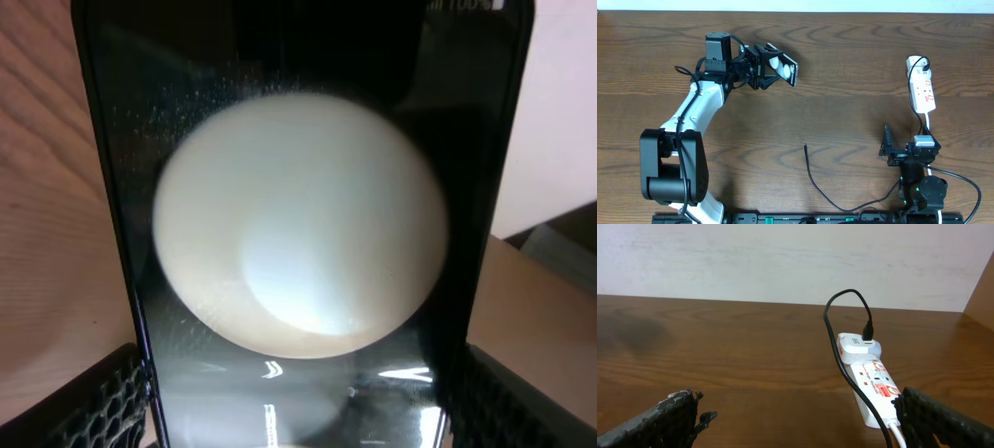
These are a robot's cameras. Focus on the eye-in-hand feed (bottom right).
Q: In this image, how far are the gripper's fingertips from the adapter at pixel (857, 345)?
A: 263 millimetres
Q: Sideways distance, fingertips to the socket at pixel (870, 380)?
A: 117 millimetres right
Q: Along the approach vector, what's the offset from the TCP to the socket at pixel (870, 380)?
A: 182 millimetres
